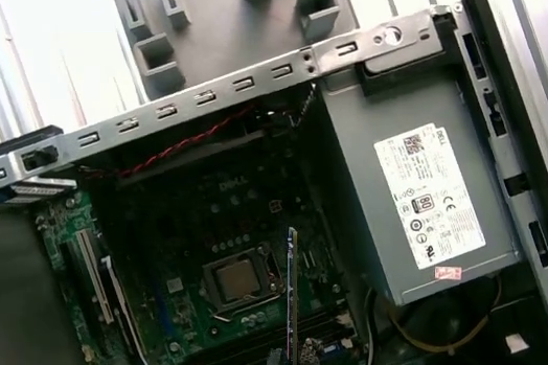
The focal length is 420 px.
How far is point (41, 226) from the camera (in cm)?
37.3
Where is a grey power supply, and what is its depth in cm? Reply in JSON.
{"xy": [414, 189], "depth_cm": 23.9}
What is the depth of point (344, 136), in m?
0.24
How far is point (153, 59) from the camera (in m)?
0.37
